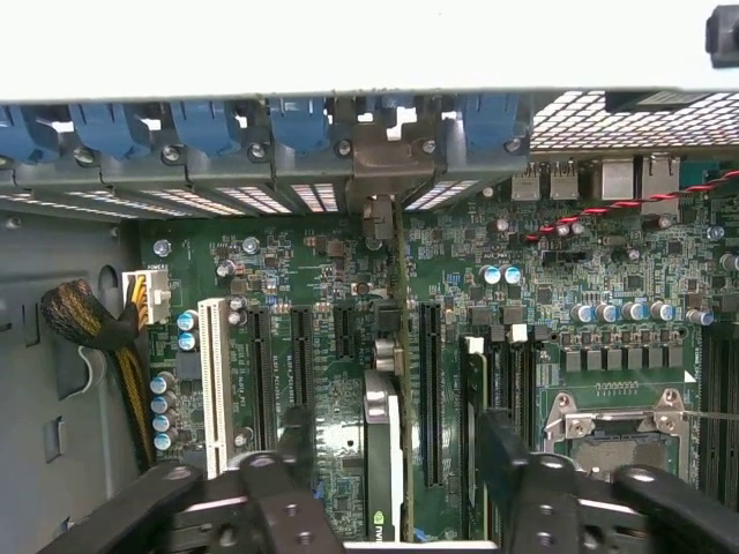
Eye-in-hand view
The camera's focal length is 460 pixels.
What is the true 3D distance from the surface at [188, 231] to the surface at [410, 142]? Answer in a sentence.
Going straight from the surface at [188, 231] to the surface at [410, 142] covers 0.143 m.

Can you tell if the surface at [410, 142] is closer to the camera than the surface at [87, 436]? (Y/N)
Y

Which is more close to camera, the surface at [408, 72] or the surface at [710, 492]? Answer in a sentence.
Of the surface at [408, 72] and the surface at [710, 492], the shallower in depth is the surface at [408, 72].

